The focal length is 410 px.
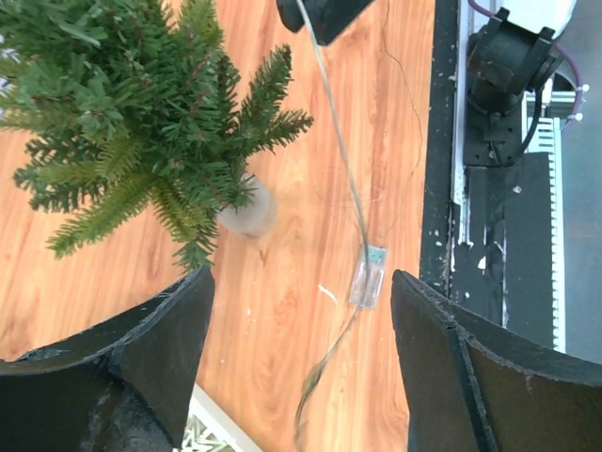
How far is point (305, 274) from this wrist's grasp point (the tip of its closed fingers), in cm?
38.6

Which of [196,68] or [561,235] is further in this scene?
[561,235]

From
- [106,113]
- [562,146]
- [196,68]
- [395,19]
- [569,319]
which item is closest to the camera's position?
[106,113]

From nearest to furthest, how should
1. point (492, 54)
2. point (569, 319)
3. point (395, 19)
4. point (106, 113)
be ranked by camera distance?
point (106, 113)
point (492, 54)
point (569, 319)
point (395, 19)

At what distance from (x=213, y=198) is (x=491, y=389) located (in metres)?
0.218

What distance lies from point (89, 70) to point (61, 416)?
20.6 centimetres

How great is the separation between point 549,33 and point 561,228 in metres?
0.226

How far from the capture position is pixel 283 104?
1.981 feet

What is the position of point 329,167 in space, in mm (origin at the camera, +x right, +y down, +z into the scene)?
(40, -81, 566)

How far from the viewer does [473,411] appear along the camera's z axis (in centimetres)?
7.9

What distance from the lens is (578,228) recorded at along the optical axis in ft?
1.595

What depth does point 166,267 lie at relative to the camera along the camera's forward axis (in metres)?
0.569

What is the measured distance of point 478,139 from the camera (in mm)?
531

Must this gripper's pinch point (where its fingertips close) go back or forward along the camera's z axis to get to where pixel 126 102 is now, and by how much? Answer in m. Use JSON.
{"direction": "forward", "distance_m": 0.066}

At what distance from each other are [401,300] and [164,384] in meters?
0.076

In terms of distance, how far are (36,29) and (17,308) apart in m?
0.532

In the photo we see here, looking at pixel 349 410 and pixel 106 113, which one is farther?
pixel 349 410

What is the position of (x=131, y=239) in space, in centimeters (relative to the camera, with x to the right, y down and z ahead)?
(-24.7, 2.0, 59.1)

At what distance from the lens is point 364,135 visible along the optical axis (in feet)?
1.867

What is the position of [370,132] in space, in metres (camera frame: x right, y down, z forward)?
(0.097, -0.131, 0.569)

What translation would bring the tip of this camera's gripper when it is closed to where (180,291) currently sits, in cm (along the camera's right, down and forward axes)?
(-3.3, 0.0, -3.5)

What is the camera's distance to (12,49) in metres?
0.200

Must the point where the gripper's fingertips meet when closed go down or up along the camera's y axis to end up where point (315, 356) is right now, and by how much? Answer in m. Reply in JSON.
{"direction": "down", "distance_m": 0.143}

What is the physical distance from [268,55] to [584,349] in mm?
578

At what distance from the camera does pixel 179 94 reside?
250mm

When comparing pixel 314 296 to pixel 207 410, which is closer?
pixel 207 410

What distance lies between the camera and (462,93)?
55.7 cm
